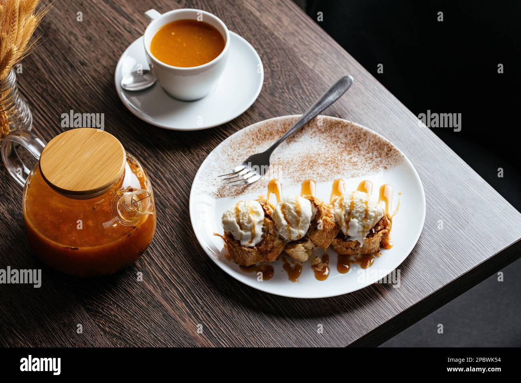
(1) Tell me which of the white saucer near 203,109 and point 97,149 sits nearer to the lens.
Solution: Point 97,149
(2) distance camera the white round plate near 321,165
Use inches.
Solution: 33.6 inches
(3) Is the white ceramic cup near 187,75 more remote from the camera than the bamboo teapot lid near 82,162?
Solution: Yep
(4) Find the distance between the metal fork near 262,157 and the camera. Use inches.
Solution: 33.5 inches
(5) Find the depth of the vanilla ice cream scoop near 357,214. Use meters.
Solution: 0.764 meters
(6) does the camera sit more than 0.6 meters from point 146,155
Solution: Yep
